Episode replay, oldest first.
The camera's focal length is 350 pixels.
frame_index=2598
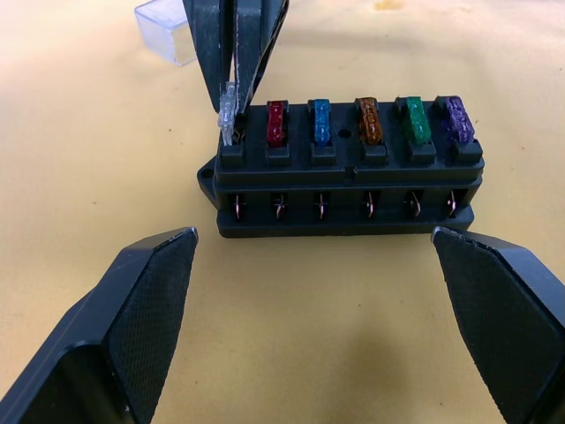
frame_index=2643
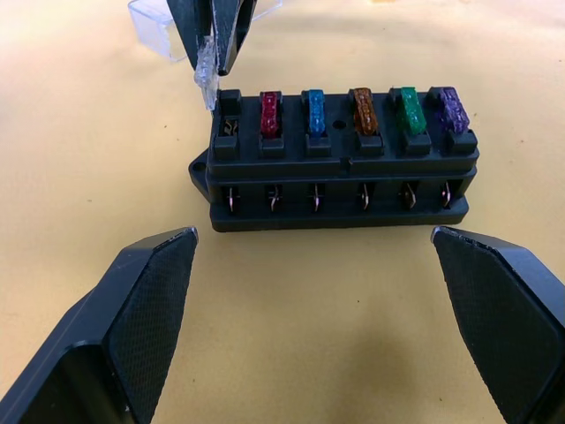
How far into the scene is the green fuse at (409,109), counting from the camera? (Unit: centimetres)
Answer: 11.7 centimetres
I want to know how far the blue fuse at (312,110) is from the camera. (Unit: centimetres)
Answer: 11.8 centimetres
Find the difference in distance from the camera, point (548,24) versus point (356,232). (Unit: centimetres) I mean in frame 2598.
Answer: 8.3 centimetres
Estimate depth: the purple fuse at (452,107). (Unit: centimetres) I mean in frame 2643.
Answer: 11.7 centimetres
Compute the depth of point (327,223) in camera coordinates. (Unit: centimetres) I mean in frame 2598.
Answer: 12.7 centimetres
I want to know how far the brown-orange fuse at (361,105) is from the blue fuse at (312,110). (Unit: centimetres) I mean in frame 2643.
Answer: 1.7 centimetres
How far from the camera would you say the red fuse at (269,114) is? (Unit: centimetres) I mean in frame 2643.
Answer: 11.8 centimetres
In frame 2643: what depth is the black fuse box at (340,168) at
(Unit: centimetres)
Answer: 11.7 centimetres
